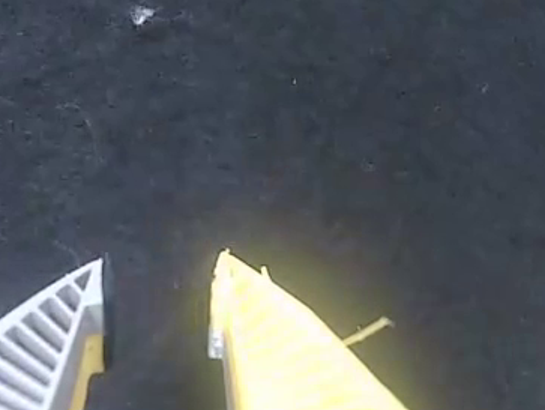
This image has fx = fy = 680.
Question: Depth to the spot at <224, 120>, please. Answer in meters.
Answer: 0.212 m from the camera.

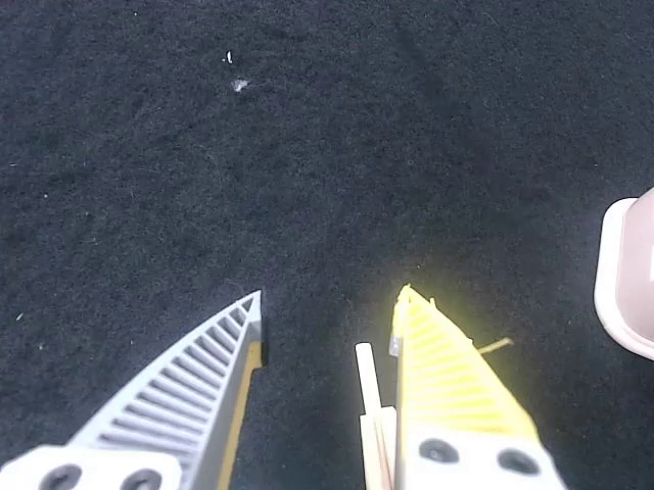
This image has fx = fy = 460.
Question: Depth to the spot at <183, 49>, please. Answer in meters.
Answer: 0.224 m from the camera.

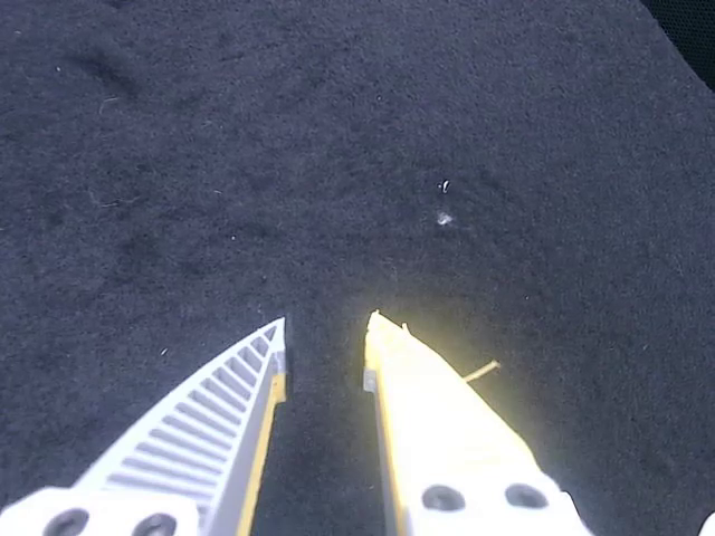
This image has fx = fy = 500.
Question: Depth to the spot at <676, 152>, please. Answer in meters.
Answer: 0.318 m from the camera.

